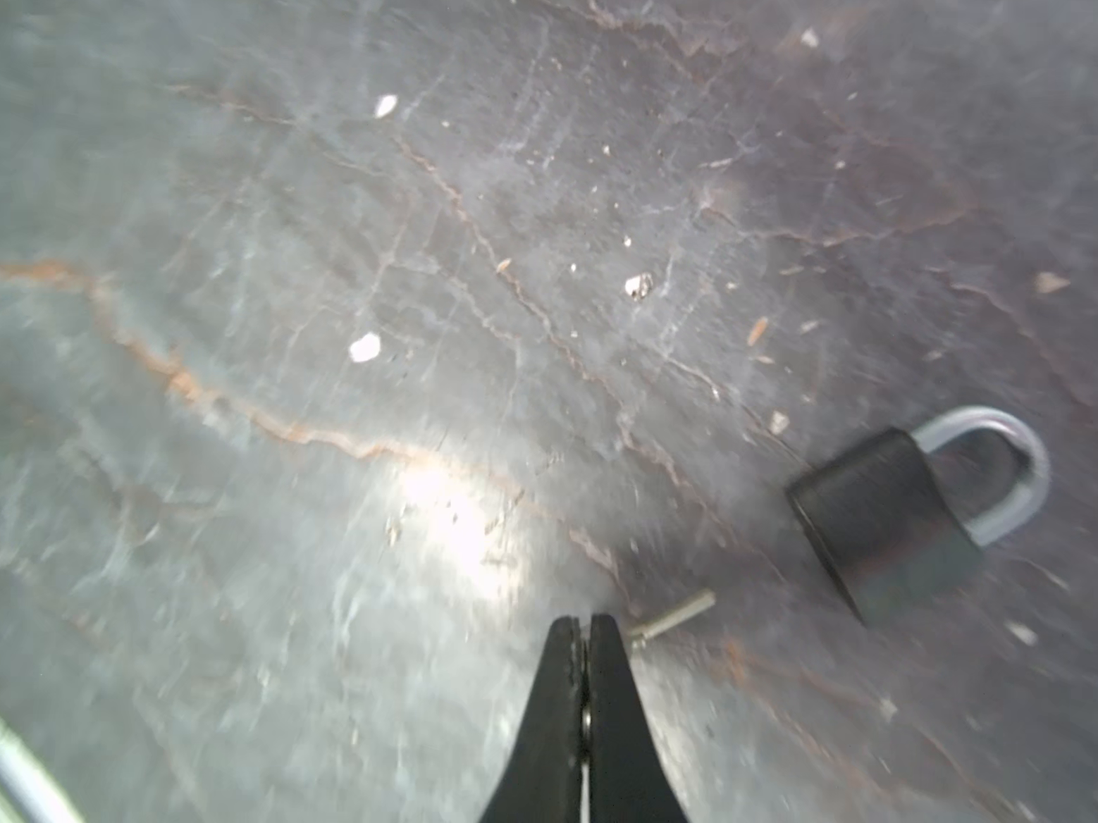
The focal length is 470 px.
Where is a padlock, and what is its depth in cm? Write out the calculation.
Position in the image: (895, 548)
Endpoints: (822, 563), (1039, 438)
Span in the image = √((1039 - 822)² + (563 - 438)²) = 250 px
Physical span ≈ 5.9 cm
Distance = focal length × physical span / span in the image = 470 × 5.9 / 250 = 11.1 cm
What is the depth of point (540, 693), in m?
0.072
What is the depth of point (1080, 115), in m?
0.108
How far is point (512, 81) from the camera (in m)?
0.121
